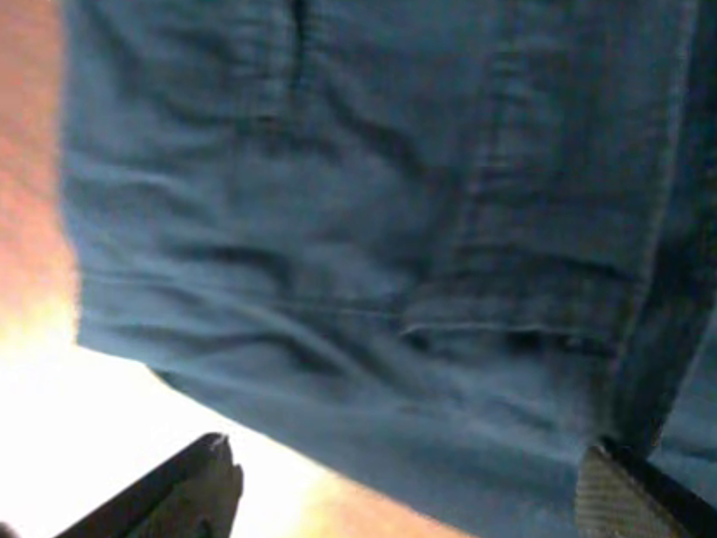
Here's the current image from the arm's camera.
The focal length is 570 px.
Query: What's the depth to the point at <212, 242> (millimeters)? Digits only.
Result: 163
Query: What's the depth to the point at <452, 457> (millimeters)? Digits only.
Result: 159
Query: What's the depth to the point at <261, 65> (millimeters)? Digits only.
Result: 156
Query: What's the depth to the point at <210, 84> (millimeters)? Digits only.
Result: 162
